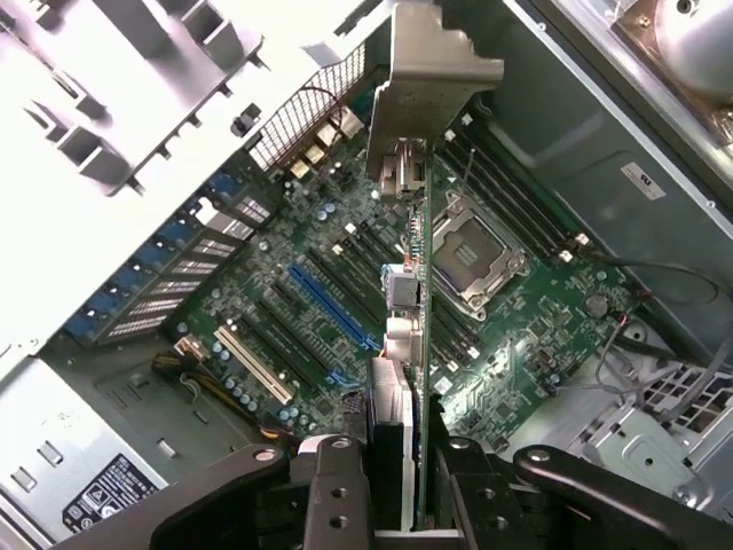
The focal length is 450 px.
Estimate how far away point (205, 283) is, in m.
0.39
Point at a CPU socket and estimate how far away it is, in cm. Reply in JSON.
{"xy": [474, 262], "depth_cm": 39.4}
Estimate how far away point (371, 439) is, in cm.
12.0
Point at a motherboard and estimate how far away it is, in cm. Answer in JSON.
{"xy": [289, 321], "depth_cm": 39.3}
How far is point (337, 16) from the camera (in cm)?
26.2
